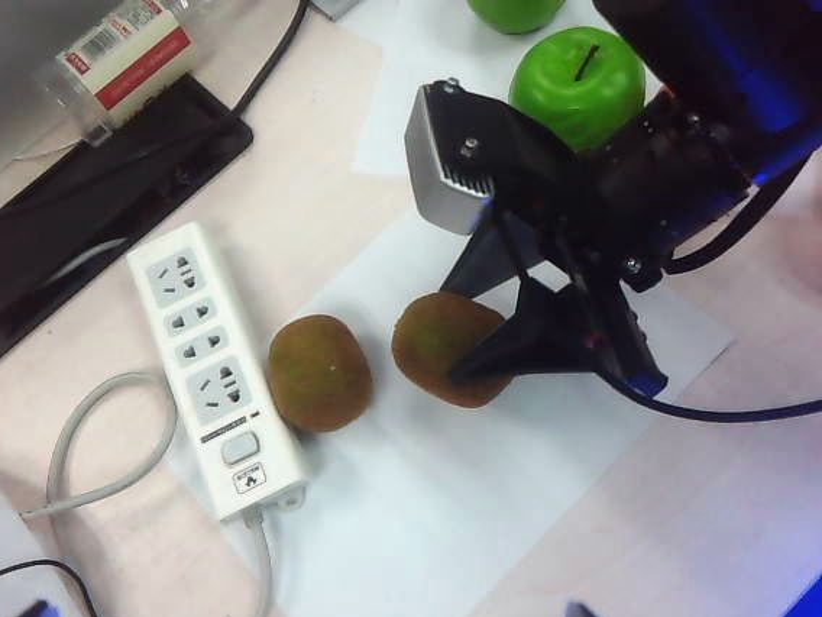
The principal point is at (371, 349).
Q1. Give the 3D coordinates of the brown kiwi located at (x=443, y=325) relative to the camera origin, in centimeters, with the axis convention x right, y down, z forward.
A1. (3.8, -1.3, 34.2)

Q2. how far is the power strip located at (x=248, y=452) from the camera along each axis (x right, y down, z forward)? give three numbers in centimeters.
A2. (-7.1, 5.9, 37.8)

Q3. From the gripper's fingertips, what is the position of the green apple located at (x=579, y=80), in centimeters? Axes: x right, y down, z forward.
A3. (13.0, -19.5, 29.0)

